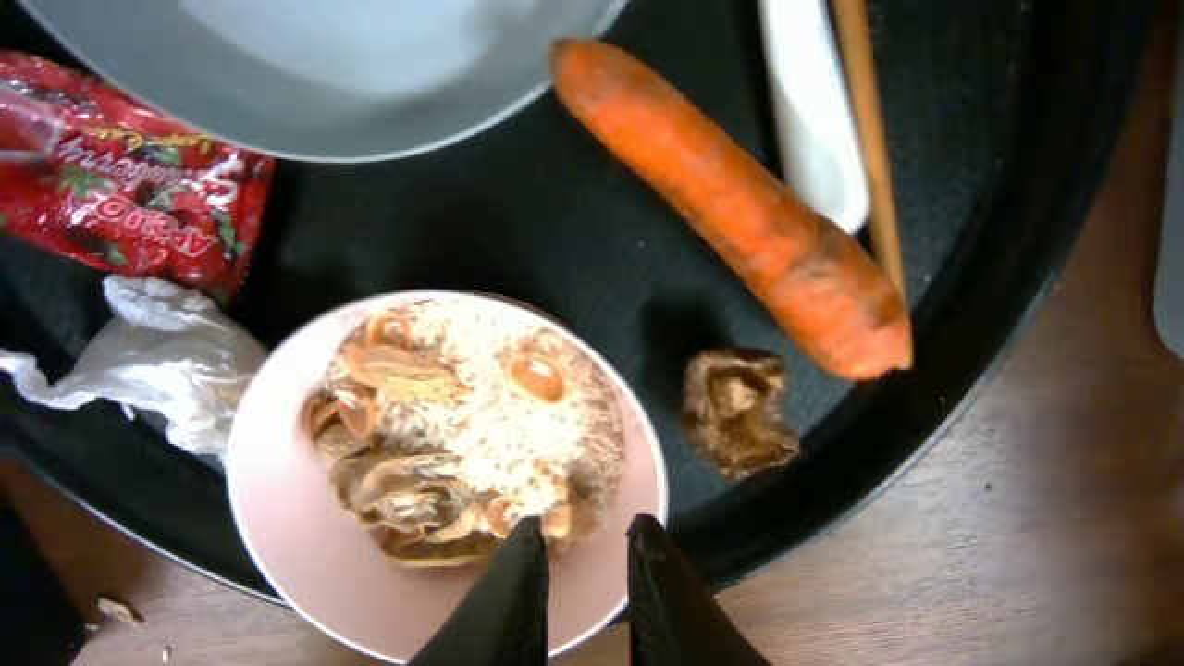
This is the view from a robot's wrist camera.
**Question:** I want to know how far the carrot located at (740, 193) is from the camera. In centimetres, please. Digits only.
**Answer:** 15.5

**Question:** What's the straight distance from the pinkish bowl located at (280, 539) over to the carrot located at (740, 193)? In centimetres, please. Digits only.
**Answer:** 16.5

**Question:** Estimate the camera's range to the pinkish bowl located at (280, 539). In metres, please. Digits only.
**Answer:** 0.177

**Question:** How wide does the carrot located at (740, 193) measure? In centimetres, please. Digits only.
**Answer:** 2.3

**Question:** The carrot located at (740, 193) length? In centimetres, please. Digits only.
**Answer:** 12.4

